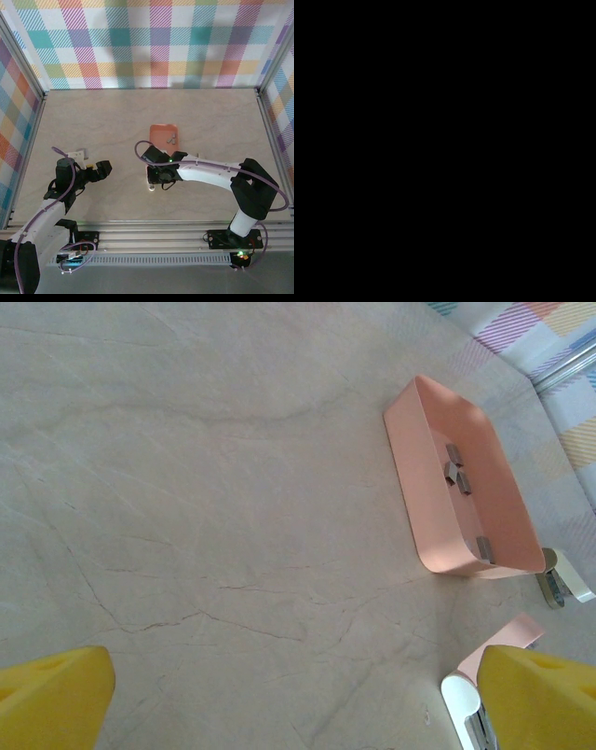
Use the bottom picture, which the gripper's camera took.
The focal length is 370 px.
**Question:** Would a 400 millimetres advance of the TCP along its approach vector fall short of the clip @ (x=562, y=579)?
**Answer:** No

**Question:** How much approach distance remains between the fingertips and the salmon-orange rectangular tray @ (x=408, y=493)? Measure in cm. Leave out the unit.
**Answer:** 22.2

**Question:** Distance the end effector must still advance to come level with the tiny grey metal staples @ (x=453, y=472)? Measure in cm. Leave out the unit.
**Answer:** 28.9

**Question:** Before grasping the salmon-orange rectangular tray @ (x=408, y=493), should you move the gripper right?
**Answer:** Yes

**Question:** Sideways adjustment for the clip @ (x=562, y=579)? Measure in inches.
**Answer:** 11.5 right

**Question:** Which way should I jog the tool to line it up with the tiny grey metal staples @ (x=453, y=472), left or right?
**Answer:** right

